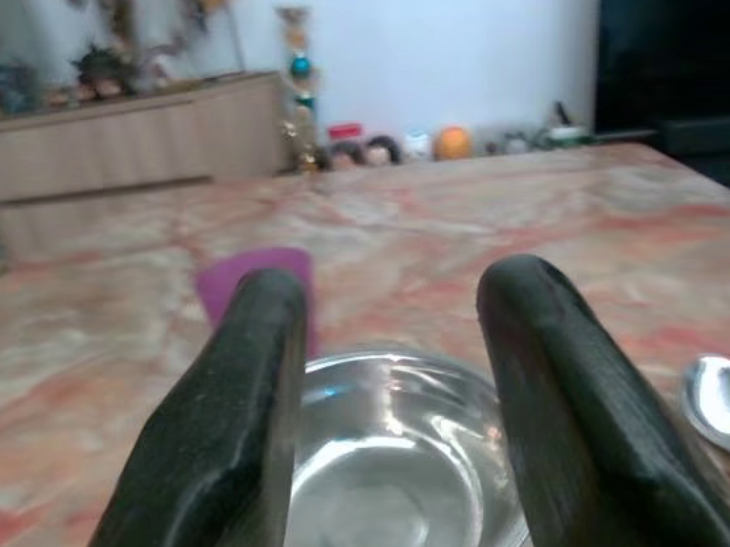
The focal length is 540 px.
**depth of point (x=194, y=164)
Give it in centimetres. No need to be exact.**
109 cm

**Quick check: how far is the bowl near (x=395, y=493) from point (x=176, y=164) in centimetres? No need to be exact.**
99 cm

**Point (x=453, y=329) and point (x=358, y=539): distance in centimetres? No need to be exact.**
19 cm

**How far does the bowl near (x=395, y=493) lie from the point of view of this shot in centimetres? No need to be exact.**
26 cm

